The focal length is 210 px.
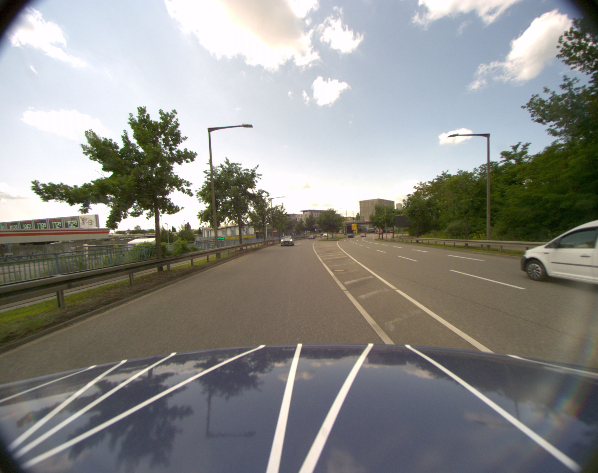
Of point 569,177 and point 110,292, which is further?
point 569,177

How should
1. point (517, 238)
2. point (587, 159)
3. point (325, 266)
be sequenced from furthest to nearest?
point (517, 238)
point (587, 159)
point (325, 266)

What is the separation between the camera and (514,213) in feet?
58.0

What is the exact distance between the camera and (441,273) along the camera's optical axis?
8732 millimetres

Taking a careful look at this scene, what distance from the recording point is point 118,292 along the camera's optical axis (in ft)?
21.0

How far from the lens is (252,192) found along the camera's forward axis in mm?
20814

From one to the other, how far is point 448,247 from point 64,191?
26242mm

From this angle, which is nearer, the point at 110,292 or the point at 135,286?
the point at 110,292

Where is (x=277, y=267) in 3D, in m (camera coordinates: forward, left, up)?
(11.38, 1.24, -1.52)

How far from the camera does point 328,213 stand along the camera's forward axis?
67.5 meters

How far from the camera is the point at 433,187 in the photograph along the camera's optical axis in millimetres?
48627

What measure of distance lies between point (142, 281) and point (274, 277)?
4.92 metres

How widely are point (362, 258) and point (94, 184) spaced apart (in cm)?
1407

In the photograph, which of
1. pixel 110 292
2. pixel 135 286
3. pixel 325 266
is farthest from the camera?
pixel 325 266

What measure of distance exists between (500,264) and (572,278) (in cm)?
662

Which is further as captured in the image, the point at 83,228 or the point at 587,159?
the point at 83,228

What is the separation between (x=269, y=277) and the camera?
877 centimetres

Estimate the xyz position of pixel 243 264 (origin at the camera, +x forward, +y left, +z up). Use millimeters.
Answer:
(12791, 3440, -1547)

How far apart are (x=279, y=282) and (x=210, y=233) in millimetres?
57249

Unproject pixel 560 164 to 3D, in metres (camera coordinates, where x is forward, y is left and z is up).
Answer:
(14.85, -18.40, 5.27)

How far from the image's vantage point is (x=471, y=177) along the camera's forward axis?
1726 centimetres

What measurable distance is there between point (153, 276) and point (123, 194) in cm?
359

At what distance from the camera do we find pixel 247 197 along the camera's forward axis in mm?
22632
